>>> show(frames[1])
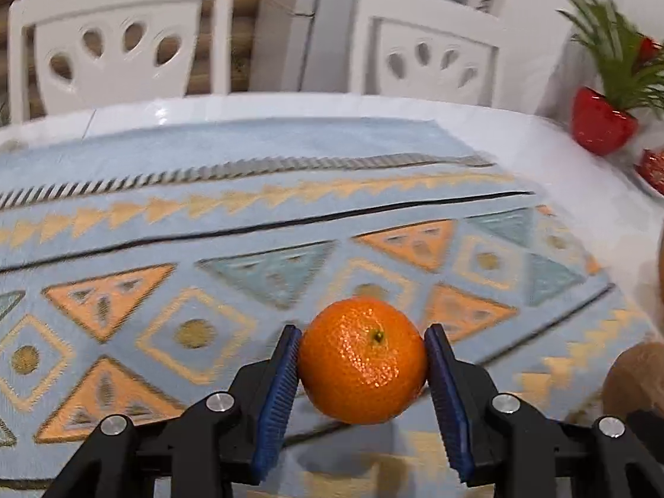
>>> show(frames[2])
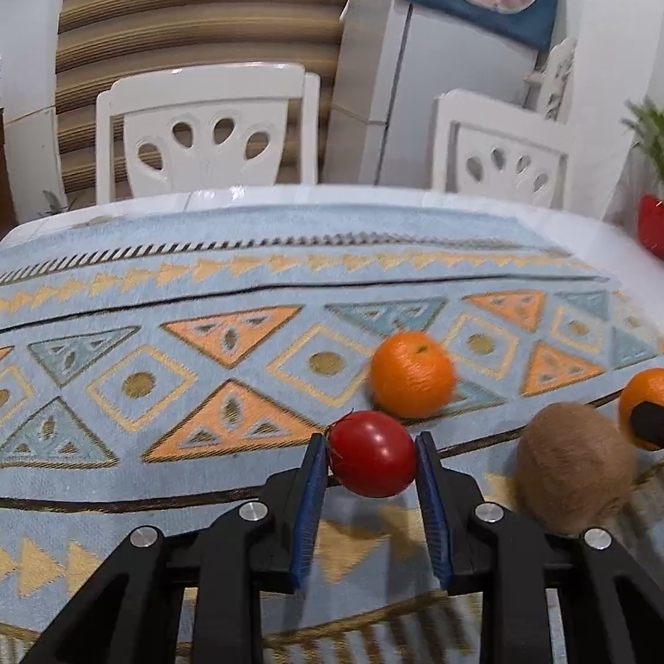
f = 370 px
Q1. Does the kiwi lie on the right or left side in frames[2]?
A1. right

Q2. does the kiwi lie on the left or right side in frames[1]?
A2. right

